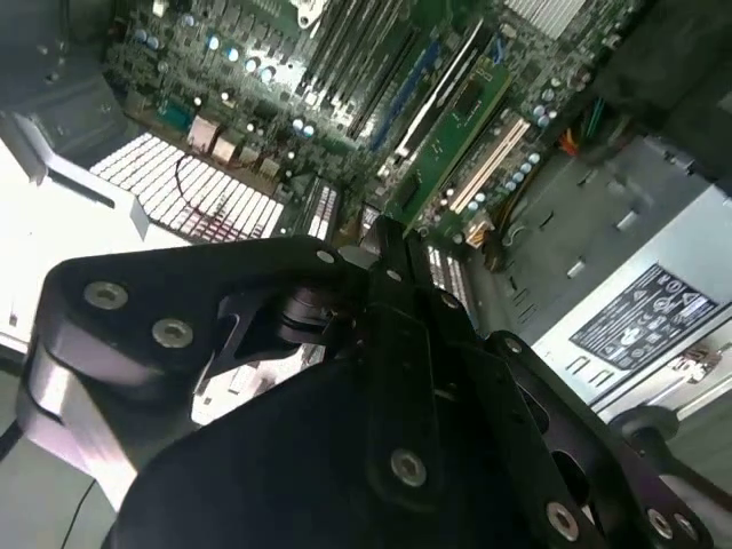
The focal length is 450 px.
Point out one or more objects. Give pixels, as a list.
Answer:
- green stick (458, 125)

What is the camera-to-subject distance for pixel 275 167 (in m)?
0.358

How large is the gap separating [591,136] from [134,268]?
30.2 cm

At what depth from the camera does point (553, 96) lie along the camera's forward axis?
0.327 m

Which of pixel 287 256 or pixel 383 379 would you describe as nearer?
pixel 383 379

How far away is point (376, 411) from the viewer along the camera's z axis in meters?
0.071

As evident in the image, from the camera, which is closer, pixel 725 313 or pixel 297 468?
pixel 297 468

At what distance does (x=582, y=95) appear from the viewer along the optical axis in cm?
31.4

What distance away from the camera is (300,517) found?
0.058 m

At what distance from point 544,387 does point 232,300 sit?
75 mm

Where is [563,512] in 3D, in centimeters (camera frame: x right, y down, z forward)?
(3.0, 3.6, 6.7)

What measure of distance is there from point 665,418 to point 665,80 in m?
0.445

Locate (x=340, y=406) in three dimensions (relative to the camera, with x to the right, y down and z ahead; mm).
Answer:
(-4, 23, 77)

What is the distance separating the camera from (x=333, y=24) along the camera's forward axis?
0.310 metres

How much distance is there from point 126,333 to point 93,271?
0.015m

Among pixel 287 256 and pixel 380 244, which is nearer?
pixel 287 256

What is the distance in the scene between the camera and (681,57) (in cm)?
23.2

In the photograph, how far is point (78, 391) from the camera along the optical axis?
0.068 m
